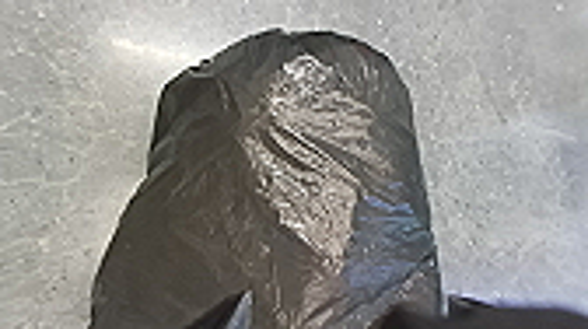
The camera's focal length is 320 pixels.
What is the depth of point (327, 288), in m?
0.199
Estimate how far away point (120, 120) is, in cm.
38.2
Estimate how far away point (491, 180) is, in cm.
63.7
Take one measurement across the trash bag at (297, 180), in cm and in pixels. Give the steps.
Physical size ≈ 21.9 cm
Opposite edges: (145, 180), (421, 180)
Size in the image = 421 − 145 = 276 px
